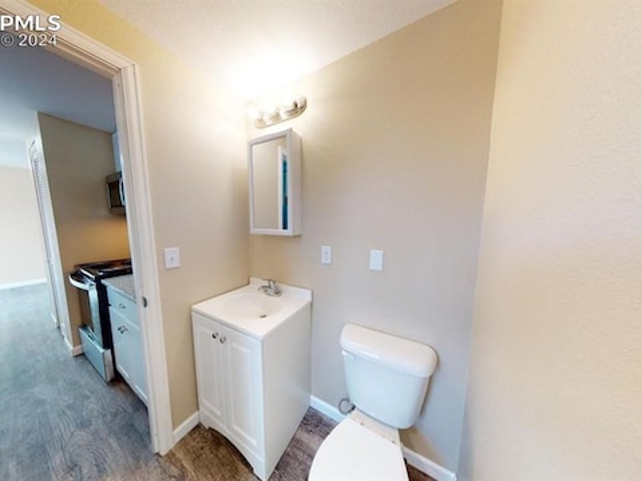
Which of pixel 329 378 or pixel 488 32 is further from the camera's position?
pixel 329 378

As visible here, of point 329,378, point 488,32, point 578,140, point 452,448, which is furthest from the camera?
point 329,378

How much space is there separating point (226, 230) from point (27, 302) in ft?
14.6

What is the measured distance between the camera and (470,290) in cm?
109

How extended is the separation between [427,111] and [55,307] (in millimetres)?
4122

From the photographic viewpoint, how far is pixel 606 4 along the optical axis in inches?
17.2

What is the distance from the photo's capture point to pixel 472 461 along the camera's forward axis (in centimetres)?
100

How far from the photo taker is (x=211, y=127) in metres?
1.49

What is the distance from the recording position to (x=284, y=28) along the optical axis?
1.15 metres

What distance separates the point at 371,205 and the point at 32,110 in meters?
2.88

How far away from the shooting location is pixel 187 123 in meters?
1.37

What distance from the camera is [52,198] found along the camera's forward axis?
2117mm

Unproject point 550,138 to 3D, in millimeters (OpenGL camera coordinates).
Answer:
(564, 252, -592)

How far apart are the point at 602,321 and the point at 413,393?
0.91 m

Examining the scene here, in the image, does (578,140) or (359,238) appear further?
(359,238)

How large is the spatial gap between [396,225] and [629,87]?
0.88 m

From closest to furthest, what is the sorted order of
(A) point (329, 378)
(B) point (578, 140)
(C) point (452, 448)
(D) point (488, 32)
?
(B) point (578, 140)
(D) point (488, 32)
(C) point (452, 448)
(A) point (329, 378)

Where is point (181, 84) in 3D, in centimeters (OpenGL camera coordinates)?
(-78, 87, -133)

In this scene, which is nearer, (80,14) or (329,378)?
(80,14)

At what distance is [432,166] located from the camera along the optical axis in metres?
1.13

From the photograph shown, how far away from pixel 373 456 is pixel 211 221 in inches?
58.9

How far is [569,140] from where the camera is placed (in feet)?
1.72

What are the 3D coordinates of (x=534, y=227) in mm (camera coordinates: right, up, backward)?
(565, 34, -637)
